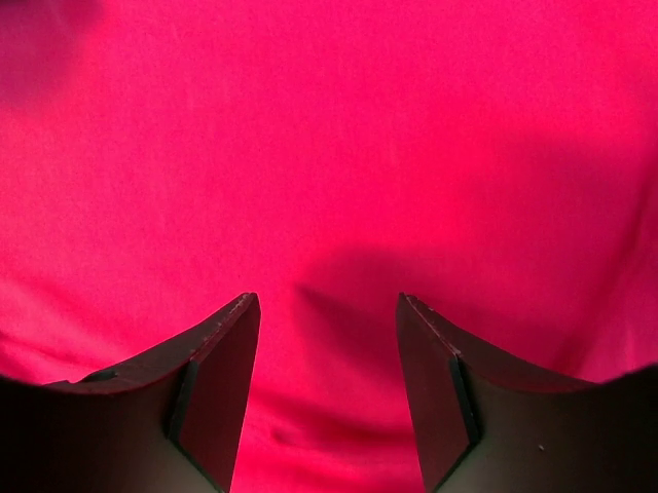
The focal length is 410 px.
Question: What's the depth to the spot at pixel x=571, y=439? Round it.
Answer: That's 0.04 m.

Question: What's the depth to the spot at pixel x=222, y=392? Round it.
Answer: That's 0.09 m.

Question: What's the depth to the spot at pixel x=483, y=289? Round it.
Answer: That's 0.14 m.

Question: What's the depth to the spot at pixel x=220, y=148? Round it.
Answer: That's 0.17 m.

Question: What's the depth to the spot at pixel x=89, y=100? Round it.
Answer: That's 0.19 m.

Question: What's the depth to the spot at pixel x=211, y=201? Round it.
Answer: That's 0.17 m.

